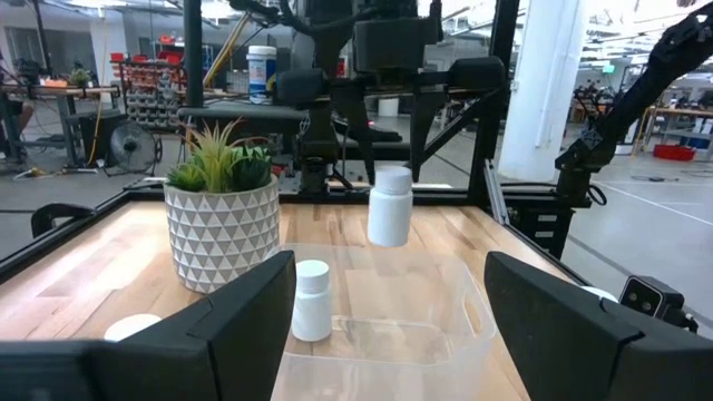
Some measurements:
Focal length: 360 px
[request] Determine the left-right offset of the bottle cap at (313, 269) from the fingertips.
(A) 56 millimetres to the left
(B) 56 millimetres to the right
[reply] (A)
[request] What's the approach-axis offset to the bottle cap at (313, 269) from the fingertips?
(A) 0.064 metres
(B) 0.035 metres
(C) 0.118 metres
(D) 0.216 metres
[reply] (D)
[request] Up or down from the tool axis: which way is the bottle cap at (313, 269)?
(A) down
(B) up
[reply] (A)
